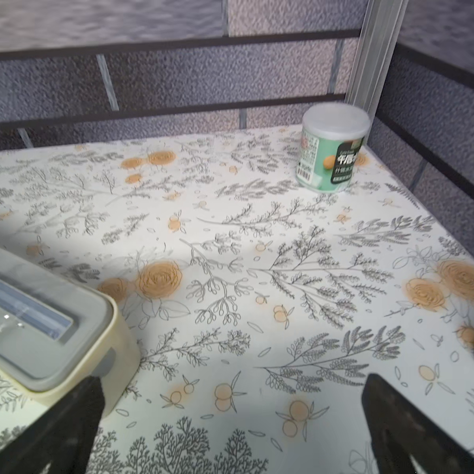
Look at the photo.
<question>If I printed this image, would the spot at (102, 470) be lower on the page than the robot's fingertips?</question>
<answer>yes</answer>
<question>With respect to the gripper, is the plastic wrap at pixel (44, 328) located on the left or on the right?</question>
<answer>left</answer>
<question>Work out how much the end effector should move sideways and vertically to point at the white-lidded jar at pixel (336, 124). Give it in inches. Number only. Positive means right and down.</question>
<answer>(4.2, -2.6)</answer>
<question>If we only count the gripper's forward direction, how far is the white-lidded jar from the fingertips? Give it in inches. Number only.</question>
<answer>8.9</answer>
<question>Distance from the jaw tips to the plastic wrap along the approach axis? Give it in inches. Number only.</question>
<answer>1.7</answer>
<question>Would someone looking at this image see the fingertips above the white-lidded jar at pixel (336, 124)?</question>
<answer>no</answer>
